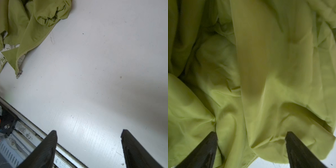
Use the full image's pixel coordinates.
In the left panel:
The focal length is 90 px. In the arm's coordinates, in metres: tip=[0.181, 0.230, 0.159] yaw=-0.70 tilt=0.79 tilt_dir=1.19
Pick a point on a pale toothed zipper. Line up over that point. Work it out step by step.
Pale toothed zipper: pixel (33, 48)
Where the gripper would land: (107, 120)
Gap right in the picture ≈ -0.278 m
Gap up in the picture ≈ 0.245 m
Picture right, in the arm's axes = (cos(yaw), sin(yaw)) = (cos(-0.70), sin(-0.70)) = (0.765, -0.644)
Picture up, in the arm's axes = (-sin(yaw), cos(yaw)) = (0.644, 0.765)
Move = gap right × picture right + gap up × picture up = -0.278 × (0.765, -0.644) + 0.245 × (0.644, 0.765) = (-0.055, 0.366) m
Goal = tip + move = (0.181, 0.230) + (-0.055, 0.366) = (0.126, 0.596) m
Distance to move = √((-0.055)² + 0.366²) = 0.370 m
Lined up to begin with (within 0.02 m)? 0.370 ≥ 0.02, so no
